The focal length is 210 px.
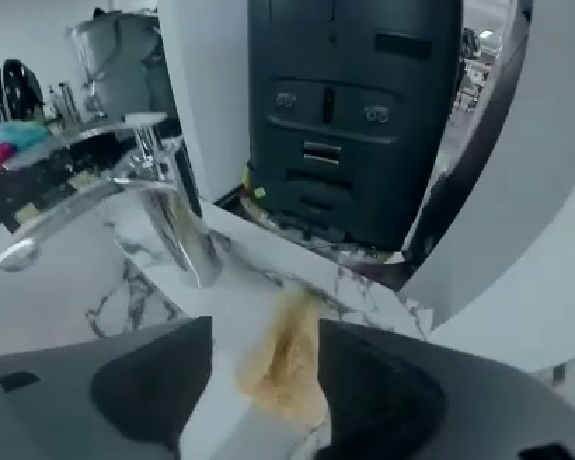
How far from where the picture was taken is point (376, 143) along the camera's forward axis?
1.540 ft

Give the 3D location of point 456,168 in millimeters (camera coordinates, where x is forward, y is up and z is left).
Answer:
(698, 227, -663)

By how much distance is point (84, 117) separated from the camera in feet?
2.938

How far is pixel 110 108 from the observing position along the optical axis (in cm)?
94.5

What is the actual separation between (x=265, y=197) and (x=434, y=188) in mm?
779

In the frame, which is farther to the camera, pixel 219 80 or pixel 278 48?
pixel 219 80

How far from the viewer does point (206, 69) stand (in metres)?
0.537

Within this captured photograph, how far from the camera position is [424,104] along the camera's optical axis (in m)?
0.377

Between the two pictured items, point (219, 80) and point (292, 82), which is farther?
point (219, 80)

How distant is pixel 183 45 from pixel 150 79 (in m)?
1.005

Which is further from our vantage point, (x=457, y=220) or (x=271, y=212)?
(x=271, y=212)

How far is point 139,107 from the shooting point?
1.088m

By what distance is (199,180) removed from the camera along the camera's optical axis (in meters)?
0.795

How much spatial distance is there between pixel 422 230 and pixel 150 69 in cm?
184.6

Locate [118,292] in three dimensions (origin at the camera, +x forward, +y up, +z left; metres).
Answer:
(0.323, -0.124, 0.318)

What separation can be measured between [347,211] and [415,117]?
331 mm

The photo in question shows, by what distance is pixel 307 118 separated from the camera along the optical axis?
0.497 meters
